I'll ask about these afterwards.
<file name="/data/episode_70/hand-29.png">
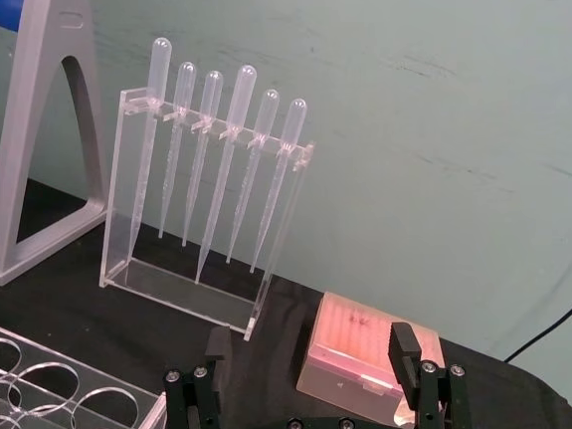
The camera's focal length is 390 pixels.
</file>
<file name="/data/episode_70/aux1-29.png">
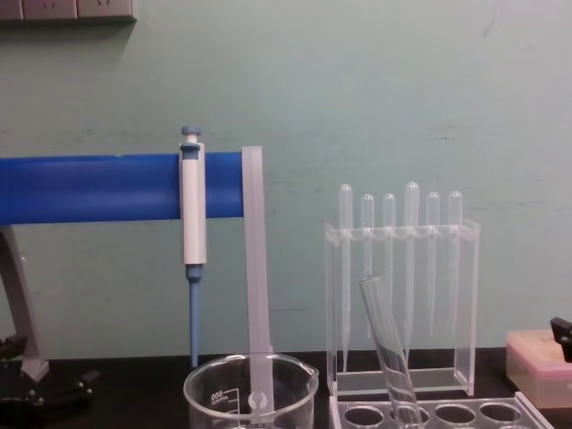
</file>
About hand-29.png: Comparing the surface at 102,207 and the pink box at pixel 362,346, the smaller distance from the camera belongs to the pink box at pixel 362,346.
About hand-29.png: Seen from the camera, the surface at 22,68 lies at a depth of 30 centimeters.
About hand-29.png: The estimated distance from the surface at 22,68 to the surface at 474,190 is 65 centimeters.
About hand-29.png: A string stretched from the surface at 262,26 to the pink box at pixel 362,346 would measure 54 centimeters.
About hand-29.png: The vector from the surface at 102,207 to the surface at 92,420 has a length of 27 centimeters.
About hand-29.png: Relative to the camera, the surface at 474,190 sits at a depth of 67 centimeters.
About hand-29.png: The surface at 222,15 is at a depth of 66 centimeters.
